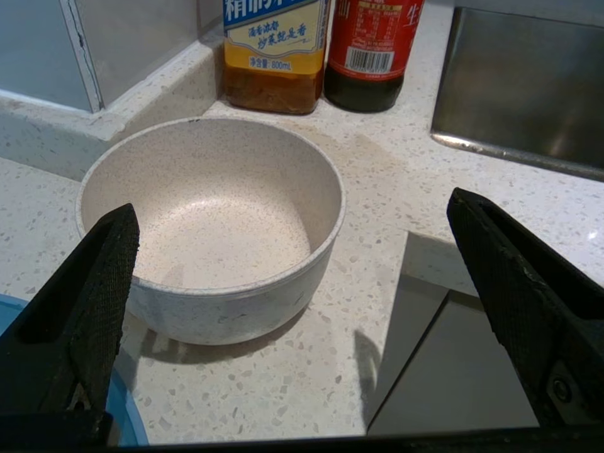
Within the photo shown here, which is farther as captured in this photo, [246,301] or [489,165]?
[489,165]

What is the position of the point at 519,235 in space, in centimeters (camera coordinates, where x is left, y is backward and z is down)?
(-5.7, -11.2, 0.2)

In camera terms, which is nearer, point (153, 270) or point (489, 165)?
point (153, 270)

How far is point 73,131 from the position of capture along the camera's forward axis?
239 mm

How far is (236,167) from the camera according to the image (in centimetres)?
24.9

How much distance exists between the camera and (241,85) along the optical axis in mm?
323

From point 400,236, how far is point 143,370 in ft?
0.524

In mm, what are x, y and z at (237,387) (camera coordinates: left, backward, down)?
(29, -180, 72)

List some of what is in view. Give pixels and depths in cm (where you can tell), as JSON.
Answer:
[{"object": "cream-white bowl", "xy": [216, 208], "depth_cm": 25.2}, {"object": "yellow-labelled bottle", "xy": [273, 57], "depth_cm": 30.4}, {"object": "steel sink", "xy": [557, 95]}, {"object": "red-labelled bottle", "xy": [371, 57], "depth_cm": 30.8}]

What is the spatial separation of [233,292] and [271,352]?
5.6 cm

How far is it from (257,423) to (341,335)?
5.9 centimetres

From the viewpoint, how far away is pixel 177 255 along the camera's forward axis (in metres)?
0.225

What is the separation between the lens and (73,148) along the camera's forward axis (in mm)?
248

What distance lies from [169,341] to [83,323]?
11.7cm

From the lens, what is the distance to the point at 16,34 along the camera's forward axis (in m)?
0.224

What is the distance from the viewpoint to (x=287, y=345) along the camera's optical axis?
7.78 inches

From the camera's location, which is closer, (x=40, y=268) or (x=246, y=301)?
(x=246, y=301)

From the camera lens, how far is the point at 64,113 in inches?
9.65
